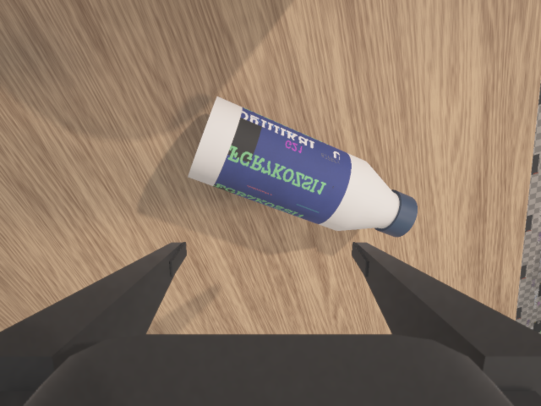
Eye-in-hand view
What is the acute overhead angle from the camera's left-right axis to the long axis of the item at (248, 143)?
24°
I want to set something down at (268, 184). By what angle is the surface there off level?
9°
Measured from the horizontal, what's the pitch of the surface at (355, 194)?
22°
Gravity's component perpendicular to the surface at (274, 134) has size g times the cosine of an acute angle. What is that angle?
58°
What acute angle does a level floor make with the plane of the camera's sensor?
28°
